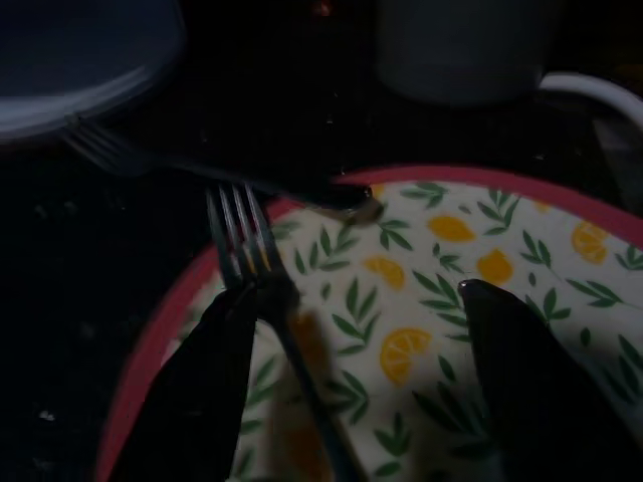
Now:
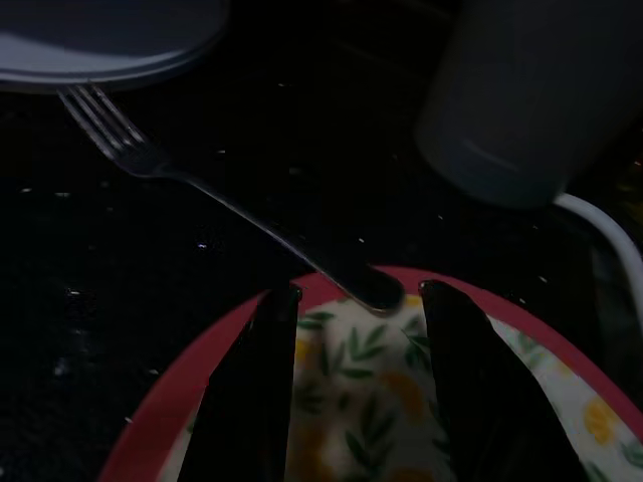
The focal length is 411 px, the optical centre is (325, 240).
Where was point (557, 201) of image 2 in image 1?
[540, 86]
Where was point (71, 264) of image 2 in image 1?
[85, 253]
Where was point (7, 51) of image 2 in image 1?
[8, 111]
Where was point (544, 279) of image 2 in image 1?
[540, 157]
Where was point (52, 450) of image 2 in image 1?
[88, 389]
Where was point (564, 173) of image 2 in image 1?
[525, 47]
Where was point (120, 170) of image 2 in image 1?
[115, 175]
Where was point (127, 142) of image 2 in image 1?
[119, 155]
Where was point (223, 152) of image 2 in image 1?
[206, 140]
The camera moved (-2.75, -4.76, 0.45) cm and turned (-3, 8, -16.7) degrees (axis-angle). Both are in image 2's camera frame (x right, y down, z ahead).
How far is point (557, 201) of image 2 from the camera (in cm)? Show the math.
In image 1: (540, 86)
Lens distortion: small
With the camera's turn undone = (540, 86) rotated by (3, -8, 16.7) degrees = (510, 130)
Shift in y = 130 - 201 = -71 px
Pixels from centre = 130 - 240 = -110 px
Depth = (focal length * move down - pixels from centre * move ahead) / shift = (411 * (-4.76) - (-110) * 0.45) / (-71) = (-1956.36 - (-49.5)) / (-71) = -1906.86 / (-71) = 26.9 cm
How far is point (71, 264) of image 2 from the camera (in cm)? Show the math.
In image 1: (85, 253)
Lens distortion: small
With the camera's turn undone = (85, 253) rotated by (3, -8, 16.7) degrees = (11, 146)
Shift in y = 146 - 264 = -118 px
Pixels from centre = 146 - 240 = -94 px
Depth = (focal length * move down - pixels from centre * move ahead) / shift = (411 * (-4.76) - (-94) * 0.45) / (-118) = (-1956.36 - (-42.3)) / (-118) = -1914.06 / (-118) = 16.2 cm
